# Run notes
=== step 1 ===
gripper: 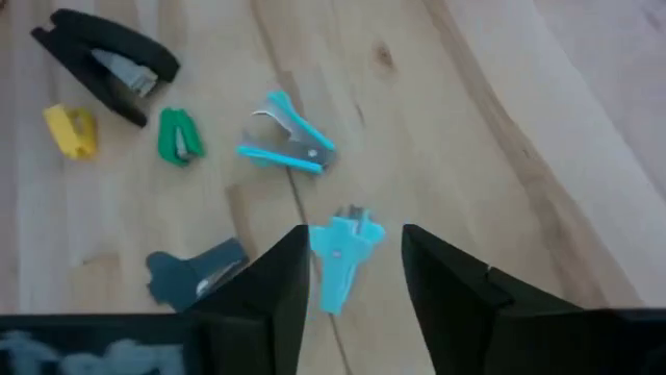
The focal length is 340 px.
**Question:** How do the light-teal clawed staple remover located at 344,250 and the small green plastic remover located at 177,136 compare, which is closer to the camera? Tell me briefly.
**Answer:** The light-teal clawed staple remover is closer.

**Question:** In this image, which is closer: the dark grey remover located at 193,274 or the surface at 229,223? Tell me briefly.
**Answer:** Closer: the dark grey remover located at 193,274

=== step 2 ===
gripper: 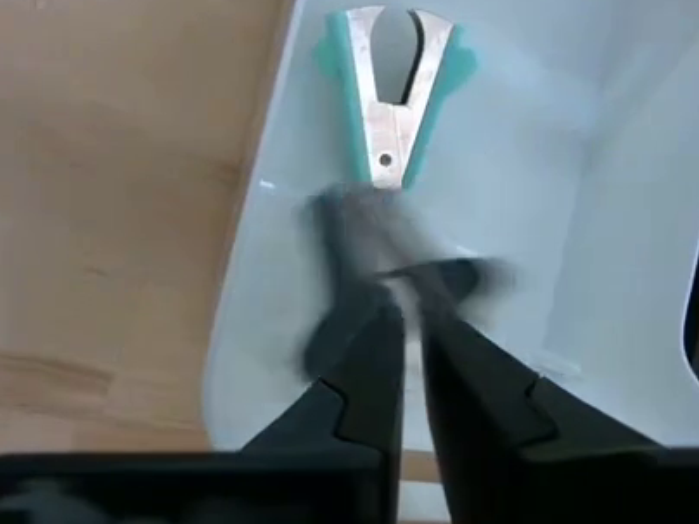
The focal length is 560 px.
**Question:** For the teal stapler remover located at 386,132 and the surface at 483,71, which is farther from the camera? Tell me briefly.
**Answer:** That would be the surface at 483,71.

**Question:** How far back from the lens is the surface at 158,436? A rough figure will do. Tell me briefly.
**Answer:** 178 millimetres.

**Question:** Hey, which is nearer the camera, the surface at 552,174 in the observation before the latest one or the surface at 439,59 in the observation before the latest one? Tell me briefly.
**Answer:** The surface at 552,174 in the observation before the latest one is nearer the lens.

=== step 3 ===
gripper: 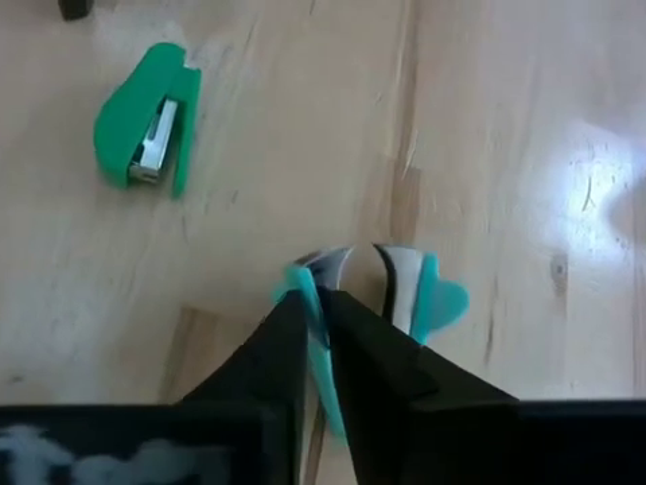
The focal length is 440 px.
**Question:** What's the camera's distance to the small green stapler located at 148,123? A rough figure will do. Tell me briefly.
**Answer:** I'd estimate 109 millimetres.

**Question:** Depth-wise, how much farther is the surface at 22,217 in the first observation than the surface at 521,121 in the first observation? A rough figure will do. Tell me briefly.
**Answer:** It's 76 millimetres farther away.

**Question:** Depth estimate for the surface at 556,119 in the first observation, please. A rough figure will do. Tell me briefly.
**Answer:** It's roughly 184 millimetres from the lens.

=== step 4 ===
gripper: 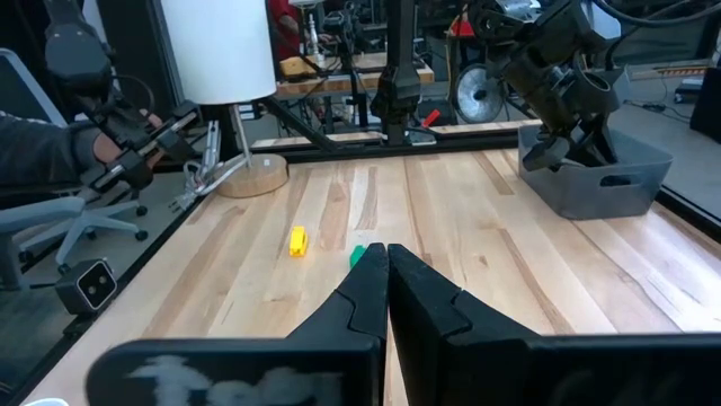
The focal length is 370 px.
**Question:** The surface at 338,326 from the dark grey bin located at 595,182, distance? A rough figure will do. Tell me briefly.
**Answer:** They're about 516 millimetres apart.

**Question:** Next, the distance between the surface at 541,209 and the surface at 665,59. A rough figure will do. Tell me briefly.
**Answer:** Looks like 4805 millimetres.

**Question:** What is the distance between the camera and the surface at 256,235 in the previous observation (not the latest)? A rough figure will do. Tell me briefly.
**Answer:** The surface at 256,235 in the previous observation (not the latest) sits about 129 millimetres away.

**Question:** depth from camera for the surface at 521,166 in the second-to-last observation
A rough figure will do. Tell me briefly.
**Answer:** 175 millimetres.

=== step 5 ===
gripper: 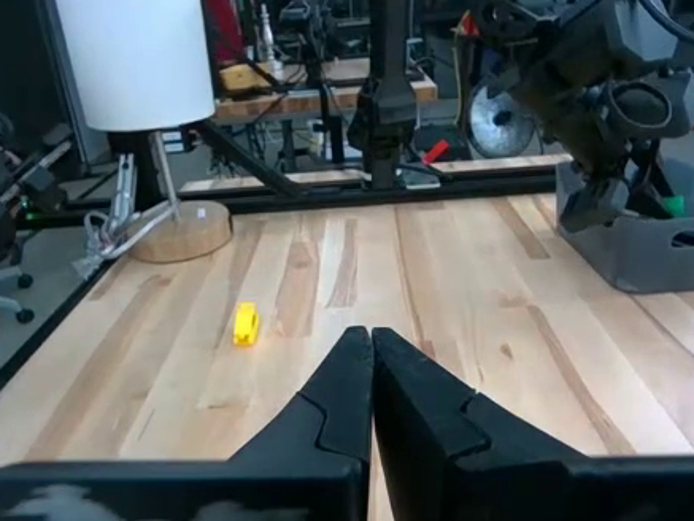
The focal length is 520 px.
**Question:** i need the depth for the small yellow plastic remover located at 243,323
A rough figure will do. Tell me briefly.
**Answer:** I'd say 481 millimetres.

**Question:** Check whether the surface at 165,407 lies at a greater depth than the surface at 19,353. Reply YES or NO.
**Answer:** NO

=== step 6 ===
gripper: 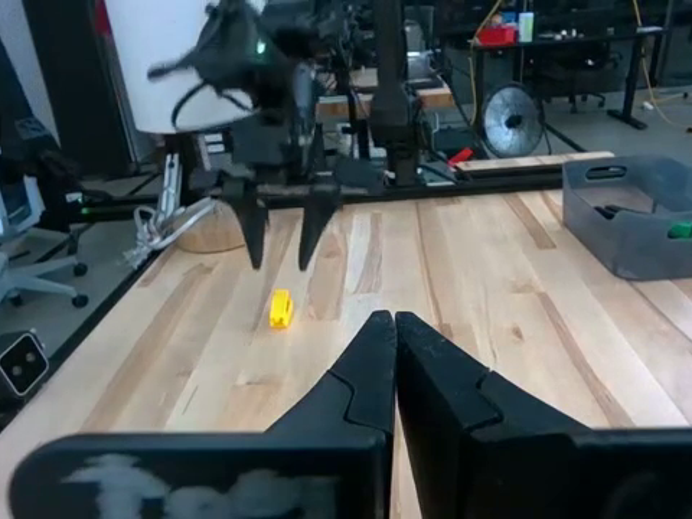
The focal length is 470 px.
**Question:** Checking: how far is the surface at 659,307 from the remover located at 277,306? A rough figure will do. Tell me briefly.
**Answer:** roughly 381 millimetres

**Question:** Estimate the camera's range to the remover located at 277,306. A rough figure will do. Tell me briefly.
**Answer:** The remover located at 277,306 sits about 488 millimetres away.

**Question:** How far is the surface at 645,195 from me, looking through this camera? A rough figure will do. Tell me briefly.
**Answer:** Maybe 648 millimetres.

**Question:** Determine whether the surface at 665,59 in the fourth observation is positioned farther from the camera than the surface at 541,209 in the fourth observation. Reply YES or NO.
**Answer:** YES

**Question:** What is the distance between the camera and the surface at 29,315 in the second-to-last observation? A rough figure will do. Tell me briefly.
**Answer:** The depth is 2165 millimetres.

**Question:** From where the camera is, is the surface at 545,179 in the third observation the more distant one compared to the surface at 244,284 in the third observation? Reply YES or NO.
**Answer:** YES

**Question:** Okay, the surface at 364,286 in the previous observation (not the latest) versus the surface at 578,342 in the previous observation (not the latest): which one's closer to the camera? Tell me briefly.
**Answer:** The surface at 578,342 in the previous observation (not the latest).

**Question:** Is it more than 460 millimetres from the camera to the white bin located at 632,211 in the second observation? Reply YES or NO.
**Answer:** NO

